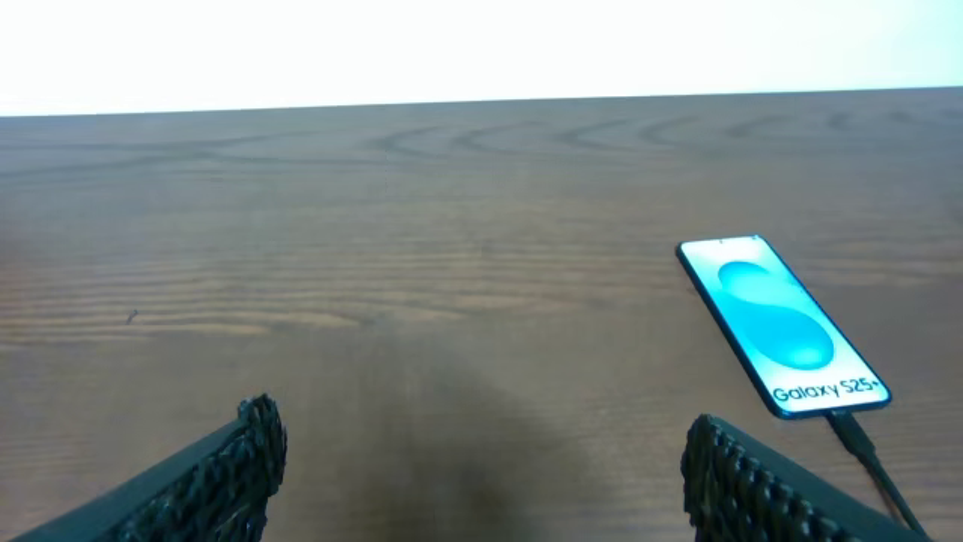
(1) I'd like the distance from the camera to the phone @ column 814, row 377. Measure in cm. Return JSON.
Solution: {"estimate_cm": 30.3}
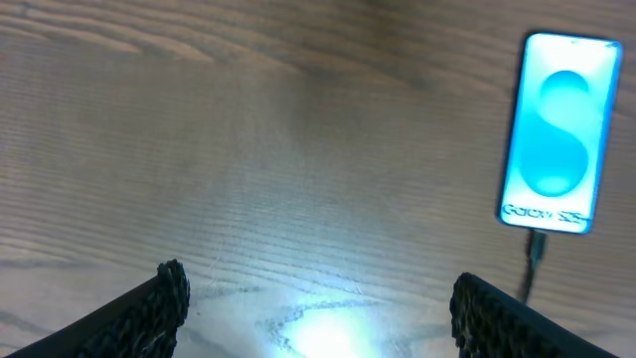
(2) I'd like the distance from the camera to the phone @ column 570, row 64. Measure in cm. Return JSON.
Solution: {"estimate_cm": 25.8}
